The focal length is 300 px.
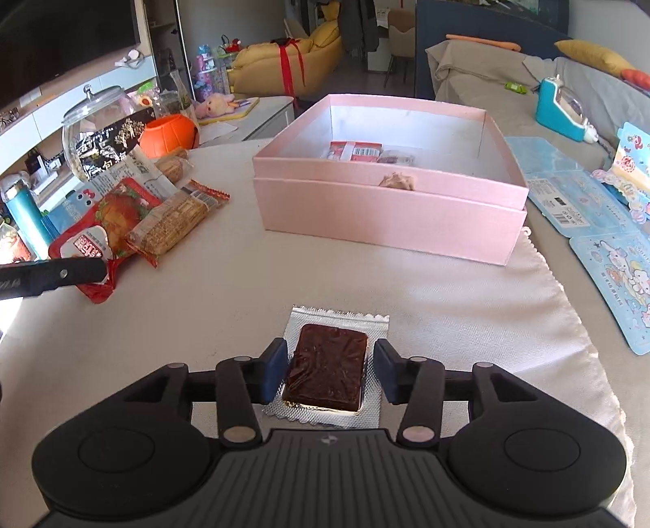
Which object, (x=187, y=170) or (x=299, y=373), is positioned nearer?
(x=299, y=373)

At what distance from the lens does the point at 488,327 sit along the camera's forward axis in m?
0.168

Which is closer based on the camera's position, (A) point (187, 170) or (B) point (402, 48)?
(A) point (187, 170)

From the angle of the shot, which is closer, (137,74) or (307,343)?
(307,343)

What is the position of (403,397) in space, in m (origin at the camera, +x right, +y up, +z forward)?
(0.025, -0.042, 0.094)

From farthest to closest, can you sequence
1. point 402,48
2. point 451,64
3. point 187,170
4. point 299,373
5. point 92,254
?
1. point 402,48
2. point 451,64
3. point 187,170
4. point 92,254
5. point 299,373

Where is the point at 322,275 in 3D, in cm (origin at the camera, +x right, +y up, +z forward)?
(-0.5, -0.2, 21.0)

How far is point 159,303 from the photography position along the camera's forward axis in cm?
20.2

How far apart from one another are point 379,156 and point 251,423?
32.0 centimetres

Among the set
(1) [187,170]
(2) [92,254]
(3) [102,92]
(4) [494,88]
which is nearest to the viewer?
(2) [92,254]

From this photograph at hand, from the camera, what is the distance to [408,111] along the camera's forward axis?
0.312m

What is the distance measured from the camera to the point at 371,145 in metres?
0.339

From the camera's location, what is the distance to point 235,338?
7.03 inches

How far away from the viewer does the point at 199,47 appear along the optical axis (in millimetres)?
2322

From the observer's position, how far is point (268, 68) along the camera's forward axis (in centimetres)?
142.5

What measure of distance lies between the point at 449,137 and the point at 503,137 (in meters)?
0.109

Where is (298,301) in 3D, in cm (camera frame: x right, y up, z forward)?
(-2.0, -1.8, 19.6)

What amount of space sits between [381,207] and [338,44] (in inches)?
71.21

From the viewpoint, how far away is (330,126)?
349mm

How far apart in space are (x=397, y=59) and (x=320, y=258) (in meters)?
3.870

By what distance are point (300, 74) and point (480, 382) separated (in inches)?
74.08

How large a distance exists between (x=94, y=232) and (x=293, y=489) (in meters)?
0.296

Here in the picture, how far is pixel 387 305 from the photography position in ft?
0.619
